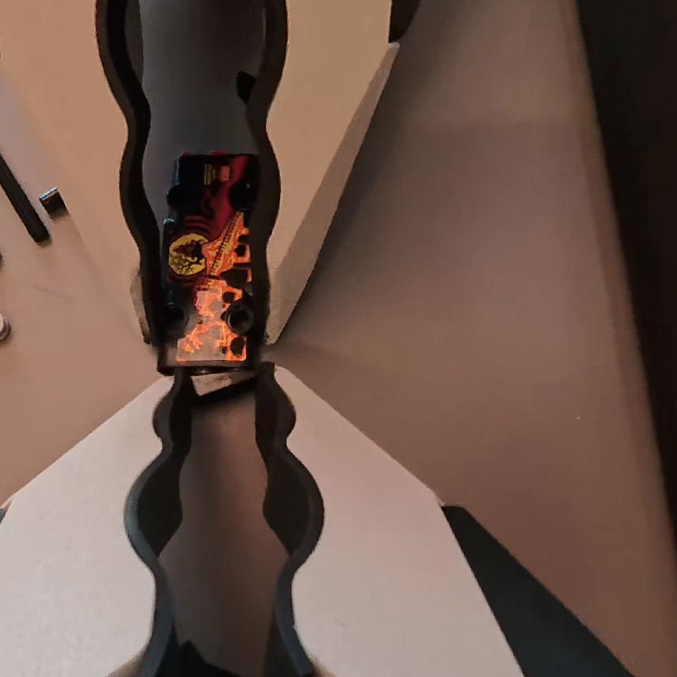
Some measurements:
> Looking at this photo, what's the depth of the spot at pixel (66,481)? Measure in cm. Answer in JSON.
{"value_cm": 9.0}
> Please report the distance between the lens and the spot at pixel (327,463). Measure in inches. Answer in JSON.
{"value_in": 4.0}
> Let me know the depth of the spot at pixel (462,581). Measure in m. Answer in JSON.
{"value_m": 0.081}
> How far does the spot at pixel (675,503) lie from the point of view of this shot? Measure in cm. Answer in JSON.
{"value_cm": 14.7}
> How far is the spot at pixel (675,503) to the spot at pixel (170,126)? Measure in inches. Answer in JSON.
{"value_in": 6.0}
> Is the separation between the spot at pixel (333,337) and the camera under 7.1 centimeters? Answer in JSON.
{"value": false}
